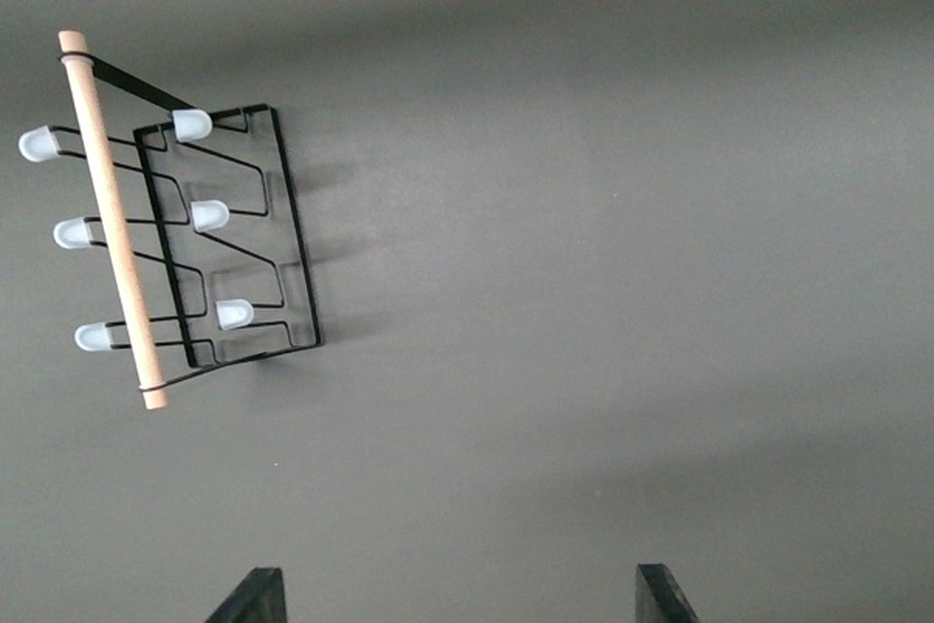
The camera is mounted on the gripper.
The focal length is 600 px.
Prompt: Relative to the hand, does the wooden handle fall on the left or right?
Response: The answer is left.

Prompt: What's the vertical misalignment between the gripper heading and the wooden handle, seen in the wrist cam, in millimeters?
Response: Jog 246 millimeters up.

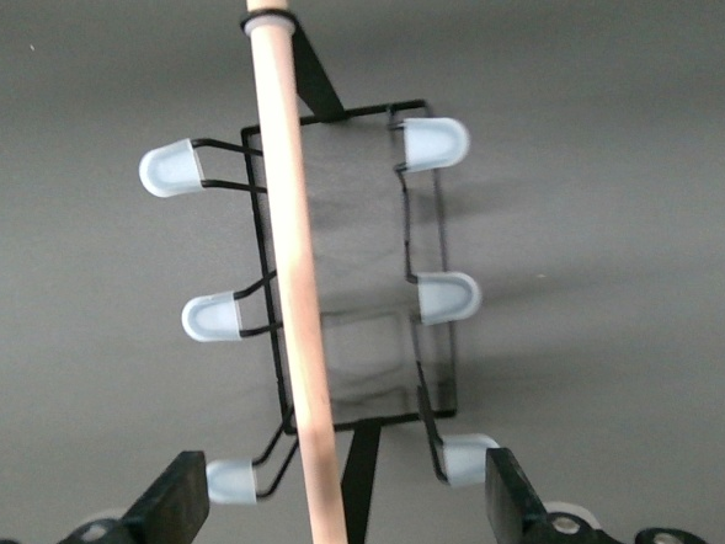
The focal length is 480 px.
Prompt: Relative to the hand, does the wooden handle at 271,37 fall on the left or right?
Response: The answer is left.

Prompt: What's the vertical misalignment between the gripper heading and the wooden handle at 271,37, seen in the wrist cam, in millimeters?
Response: Jog 151 millimeters up.

